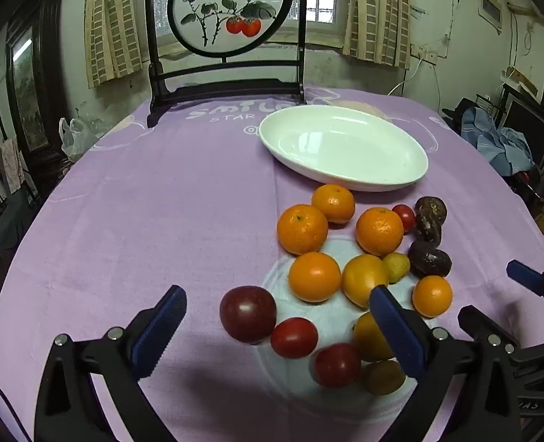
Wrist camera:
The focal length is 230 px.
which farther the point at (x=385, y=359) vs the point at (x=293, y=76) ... The point at (x=293, y=76).
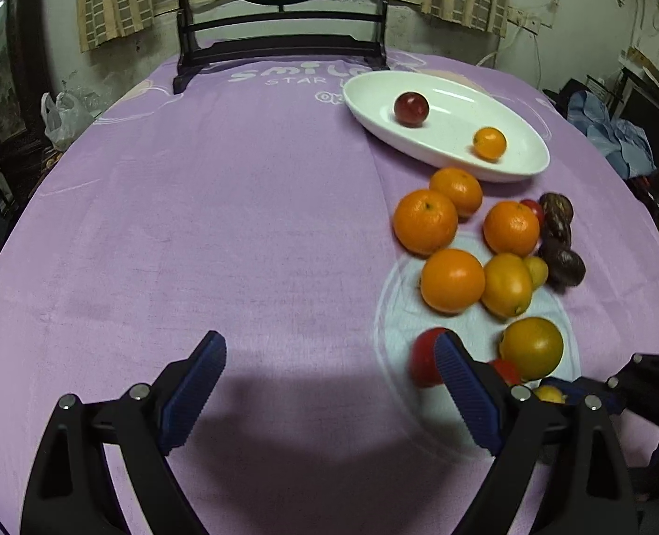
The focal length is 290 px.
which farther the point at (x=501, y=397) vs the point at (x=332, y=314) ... The point at (x=332, y=314).
